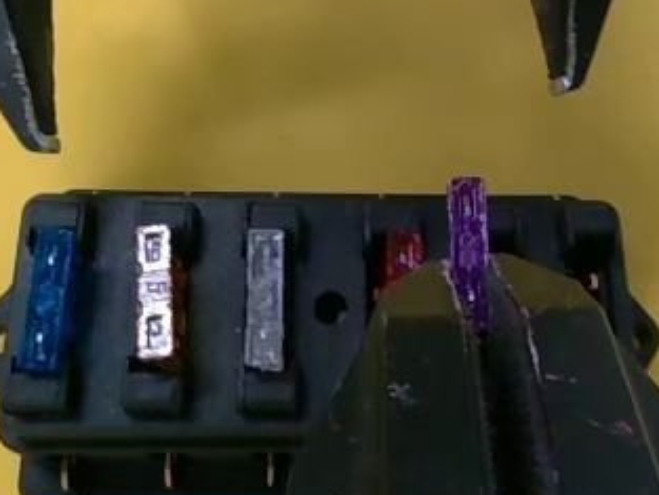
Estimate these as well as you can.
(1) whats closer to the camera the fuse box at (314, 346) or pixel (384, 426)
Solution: pixel (384, 426)
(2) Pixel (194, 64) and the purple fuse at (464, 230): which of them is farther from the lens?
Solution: pixel (194, 64)
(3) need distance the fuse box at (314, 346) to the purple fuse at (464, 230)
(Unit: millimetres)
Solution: around 29 mm
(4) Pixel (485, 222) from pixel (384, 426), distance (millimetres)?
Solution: around 43 mm
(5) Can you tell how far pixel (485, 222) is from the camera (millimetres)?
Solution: around 102 mm
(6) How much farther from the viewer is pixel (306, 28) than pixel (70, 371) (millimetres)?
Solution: around 48 mm
